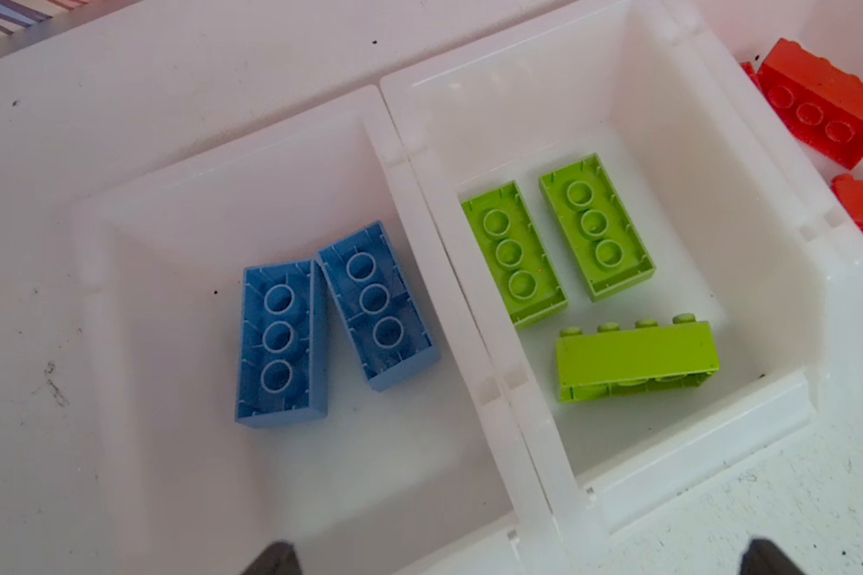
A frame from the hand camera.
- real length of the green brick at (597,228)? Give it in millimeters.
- 64 mm
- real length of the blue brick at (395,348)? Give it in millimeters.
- 68 mm
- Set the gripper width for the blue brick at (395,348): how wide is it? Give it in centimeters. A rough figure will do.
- 3 cm
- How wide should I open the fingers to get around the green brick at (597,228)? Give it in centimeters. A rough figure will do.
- 3 cm
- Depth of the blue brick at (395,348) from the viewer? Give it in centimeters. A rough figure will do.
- 25 cm
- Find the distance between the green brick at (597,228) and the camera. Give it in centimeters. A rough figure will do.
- 28 cm
